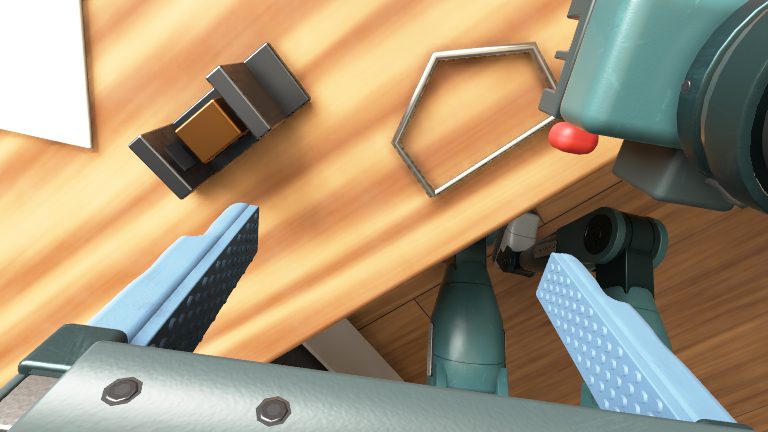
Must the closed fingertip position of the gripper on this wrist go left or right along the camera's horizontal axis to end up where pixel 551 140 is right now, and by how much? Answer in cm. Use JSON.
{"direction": "right", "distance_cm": 10.0}

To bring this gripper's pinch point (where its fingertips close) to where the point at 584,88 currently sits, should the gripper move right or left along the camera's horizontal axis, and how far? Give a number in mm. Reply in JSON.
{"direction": "right", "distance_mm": 61}

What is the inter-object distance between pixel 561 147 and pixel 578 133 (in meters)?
0.012

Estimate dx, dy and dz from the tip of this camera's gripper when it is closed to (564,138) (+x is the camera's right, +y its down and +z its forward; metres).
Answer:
(0.103, -0.061, 0.088)

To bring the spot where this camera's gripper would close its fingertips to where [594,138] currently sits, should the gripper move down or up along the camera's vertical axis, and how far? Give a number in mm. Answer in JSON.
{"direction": "up", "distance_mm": 61}

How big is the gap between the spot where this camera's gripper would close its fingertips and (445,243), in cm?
20.8

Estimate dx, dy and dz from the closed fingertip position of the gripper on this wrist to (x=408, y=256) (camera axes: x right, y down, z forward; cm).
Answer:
(1.5, 2.3, 20.8)

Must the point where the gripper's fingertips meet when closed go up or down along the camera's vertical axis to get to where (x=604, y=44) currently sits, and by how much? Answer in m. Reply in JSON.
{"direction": "up", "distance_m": 0.069}

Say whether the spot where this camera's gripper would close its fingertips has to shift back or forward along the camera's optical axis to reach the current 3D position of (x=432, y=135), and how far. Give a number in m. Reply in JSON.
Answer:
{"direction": "forward", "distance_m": 0.162}

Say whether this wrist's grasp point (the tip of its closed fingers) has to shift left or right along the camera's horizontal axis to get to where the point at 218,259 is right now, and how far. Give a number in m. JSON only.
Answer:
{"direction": "left", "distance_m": 0.054}

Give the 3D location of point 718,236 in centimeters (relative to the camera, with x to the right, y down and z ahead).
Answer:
(98.6, 6.0, 115.9)

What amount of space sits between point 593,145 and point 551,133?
0.026 metres

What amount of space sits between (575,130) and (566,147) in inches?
0.43

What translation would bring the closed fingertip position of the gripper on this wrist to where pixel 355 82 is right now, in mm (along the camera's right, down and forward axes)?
(-29, -115, 147)

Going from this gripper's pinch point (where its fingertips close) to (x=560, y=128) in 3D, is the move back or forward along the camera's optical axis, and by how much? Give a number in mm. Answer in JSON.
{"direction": "forward", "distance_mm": 92}

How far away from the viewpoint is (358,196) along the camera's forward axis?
13.26 inches

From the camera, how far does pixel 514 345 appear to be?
1.342 meters

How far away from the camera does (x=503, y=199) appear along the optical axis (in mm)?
335

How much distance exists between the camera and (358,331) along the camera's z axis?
133.1cm

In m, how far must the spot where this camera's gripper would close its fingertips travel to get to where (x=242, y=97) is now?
0.168
